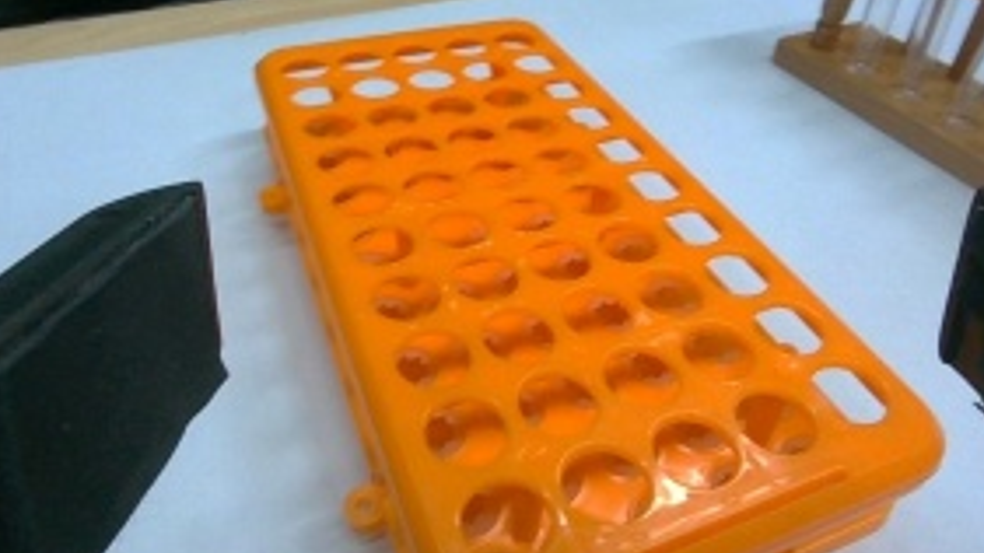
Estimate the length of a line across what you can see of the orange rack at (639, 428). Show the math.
Actual span ≈ 14.5 cm
Edges: (348, 515), (688, 176)
Span in pixels = √((688 - 348)² + (515 - 176)²) = 480 px
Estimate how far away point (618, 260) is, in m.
0.216
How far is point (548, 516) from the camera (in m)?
0.153
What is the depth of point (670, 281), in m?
0.214
